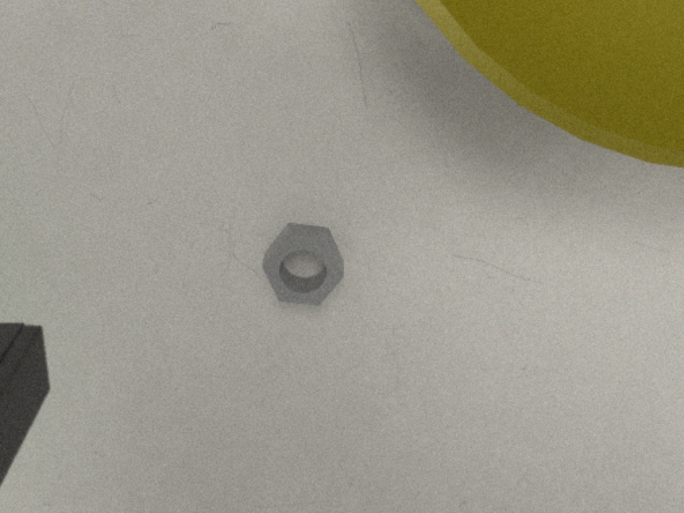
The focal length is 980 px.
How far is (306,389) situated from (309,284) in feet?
0.101

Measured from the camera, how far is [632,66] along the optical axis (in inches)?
7.30

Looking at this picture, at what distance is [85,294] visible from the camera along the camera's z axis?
0.231 metres

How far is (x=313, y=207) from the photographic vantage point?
222 mm

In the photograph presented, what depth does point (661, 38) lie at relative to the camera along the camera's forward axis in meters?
0.190

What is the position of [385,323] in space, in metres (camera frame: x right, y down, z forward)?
(0.010, 0.016, 0.234)

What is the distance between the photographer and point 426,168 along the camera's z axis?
0.716ft

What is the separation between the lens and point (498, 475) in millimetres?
251

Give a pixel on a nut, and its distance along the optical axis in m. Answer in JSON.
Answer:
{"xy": [304, 285], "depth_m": 0.225}

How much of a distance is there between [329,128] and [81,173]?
0.186 ft

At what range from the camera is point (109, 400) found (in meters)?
0.243

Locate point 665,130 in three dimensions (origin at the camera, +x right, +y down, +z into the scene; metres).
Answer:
(0.058, -0.023, 0.177)

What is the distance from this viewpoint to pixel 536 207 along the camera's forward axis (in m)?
0.222
